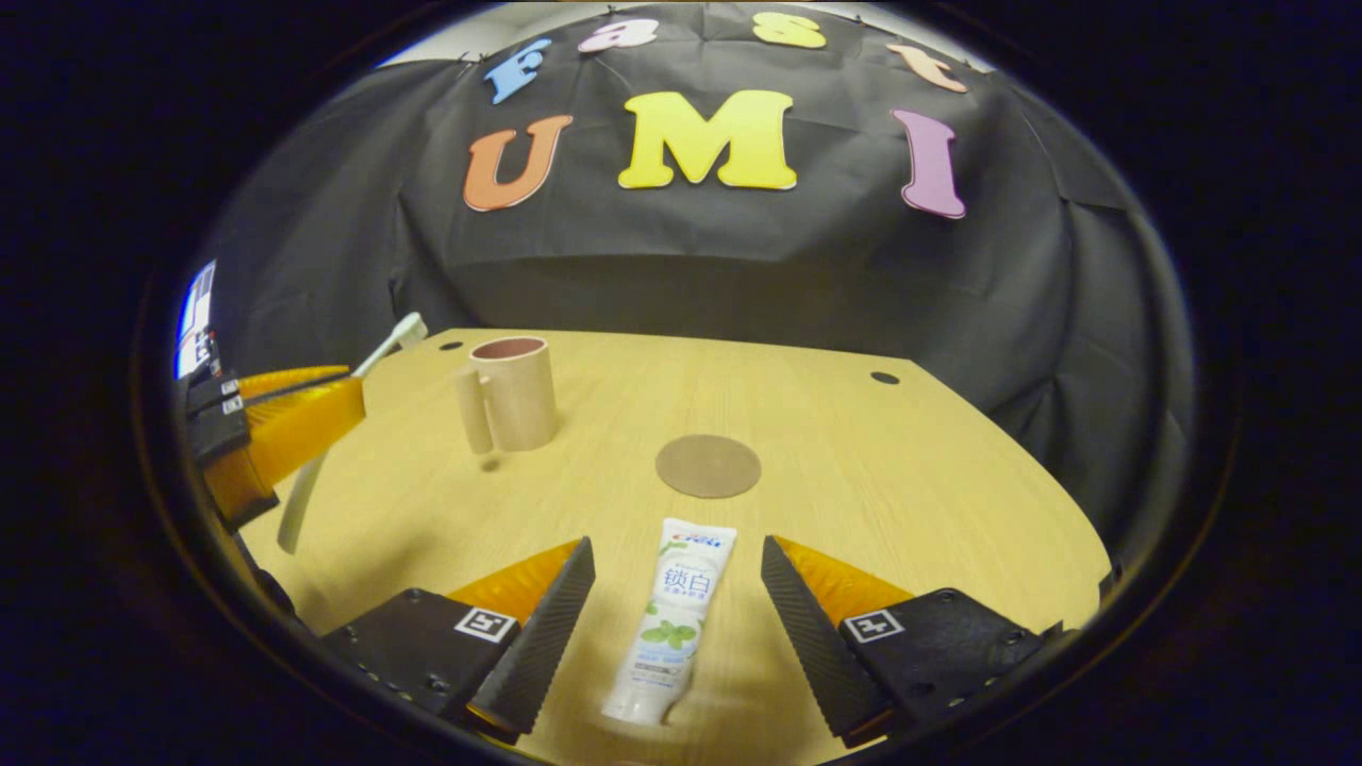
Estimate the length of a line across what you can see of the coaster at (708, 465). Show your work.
Real size ≈ 9.2 cm
Edges: (655, 466), (761, 466)
Size in the image = 761 - 655 = 106 px
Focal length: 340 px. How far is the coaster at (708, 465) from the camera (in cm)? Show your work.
Depth = focal length · real size / size in the image = 340 · 9.2 / 106 = 29.5 cm
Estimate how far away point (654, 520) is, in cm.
22.7
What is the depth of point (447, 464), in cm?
25.5
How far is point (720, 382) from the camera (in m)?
0.467
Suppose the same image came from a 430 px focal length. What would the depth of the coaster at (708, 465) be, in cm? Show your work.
Depth = focal length · real size / size in the image = 430 · 9.2 / 106 = 37.3 cm
